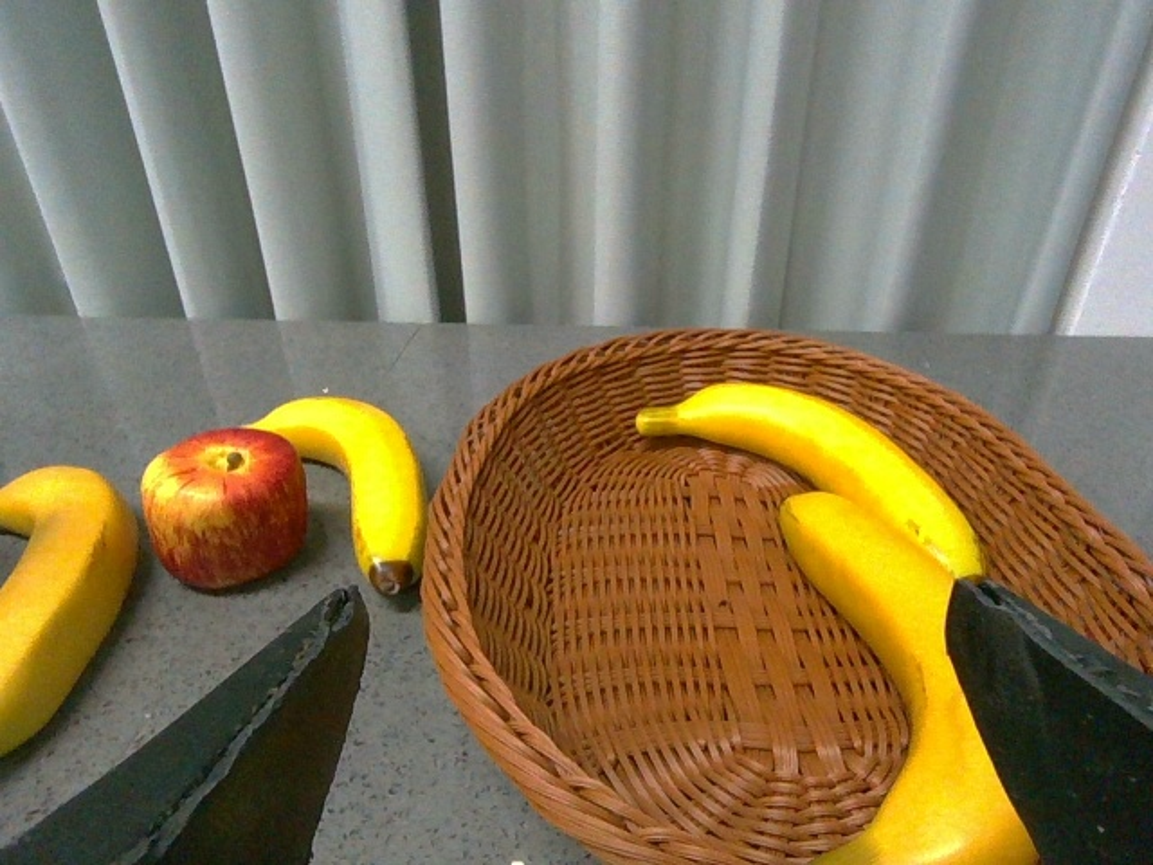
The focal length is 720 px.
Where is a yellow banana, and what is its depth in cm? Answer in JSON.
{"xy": [818, 440], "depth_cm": 37.0}
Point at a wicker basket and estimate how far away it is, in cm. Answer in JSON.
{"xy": [638, 653], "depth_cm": 28.5}
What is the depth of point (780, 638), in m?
0.292
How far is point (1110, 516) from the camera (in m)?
0.385
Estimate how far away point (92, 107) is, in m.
0.591
